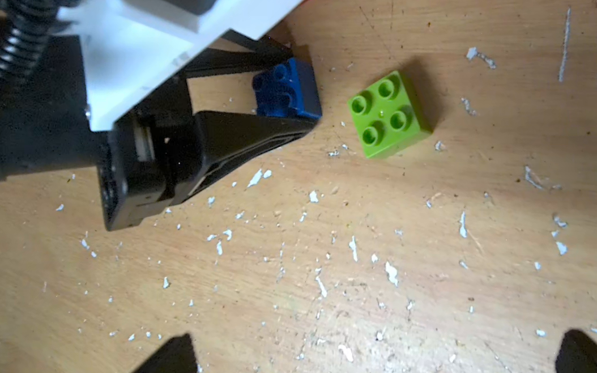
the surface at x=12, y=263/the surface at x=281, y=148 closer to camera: the surface at x=281, y=148
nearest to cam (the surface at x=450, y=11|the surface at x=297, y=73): the surface at x=450, y=11
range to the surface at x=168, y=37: 5.4 inches
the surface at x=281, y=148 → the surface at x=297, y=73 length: 1.9 inches
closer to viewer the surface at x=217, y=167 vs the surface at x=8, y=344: the surface at x=217, y=167
